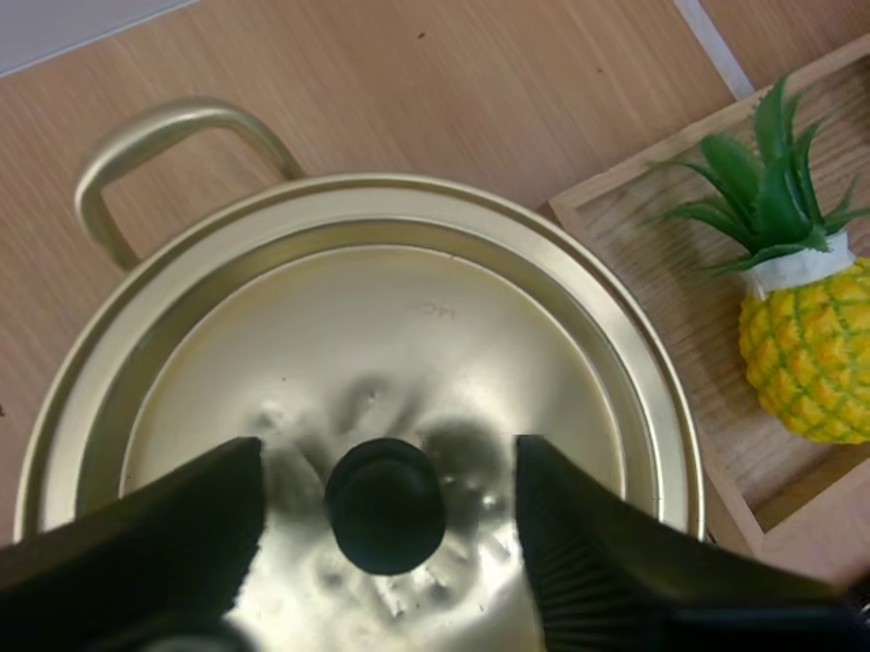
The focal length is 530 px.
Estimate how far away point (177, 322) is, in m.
0.135
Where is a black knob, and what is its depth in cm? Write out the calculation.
Location: (384, 505)
Endpoints: (331, 522), (441, 491)
Span in pixels = √((441 − 331)² + (522 − 491)²) = 114 px
Actual span ≈ 2.4 cm
Depth = focal length × actual span ÷ span in pixels = 530 × 2.4 ÷ 114 = 11.2 cm
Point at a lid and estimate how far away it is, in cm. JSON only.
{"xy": [409, 328], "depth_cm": 14.4}
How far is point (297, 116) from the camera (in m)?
0.221
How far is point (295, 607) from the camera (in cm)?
12.8
